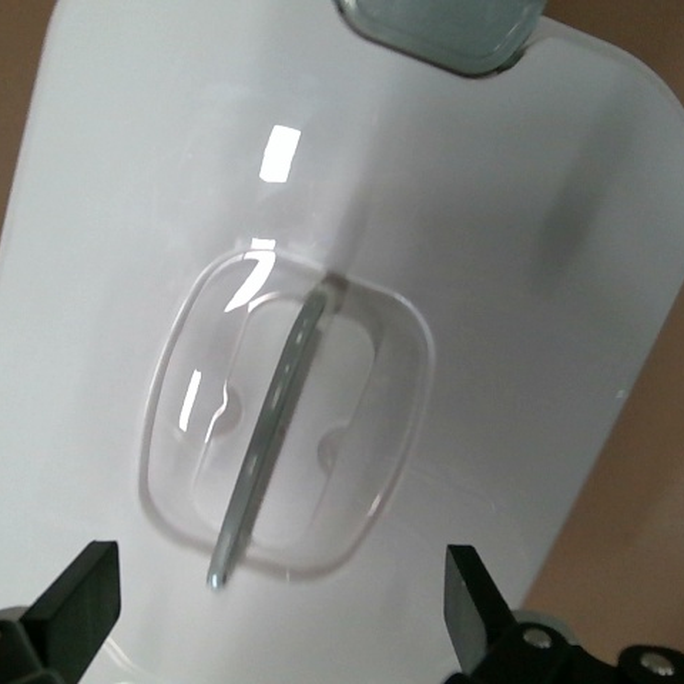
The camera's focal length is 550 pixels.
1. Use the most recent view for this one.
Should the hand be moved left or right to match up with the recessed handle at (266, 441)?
left
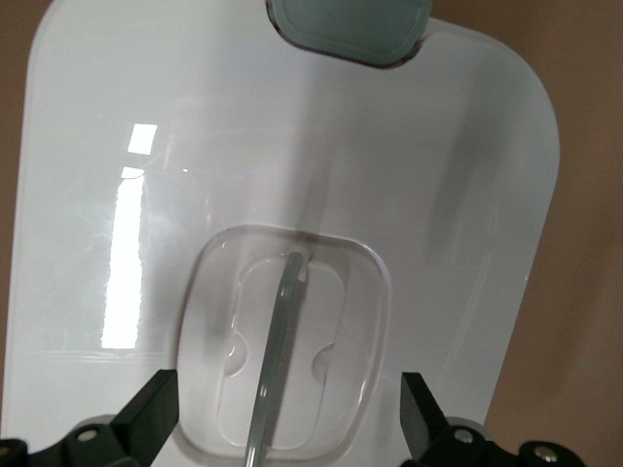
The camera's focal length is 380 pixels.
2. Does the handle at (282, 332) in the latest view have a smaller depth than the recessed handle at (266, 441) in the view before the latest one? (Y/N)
Y
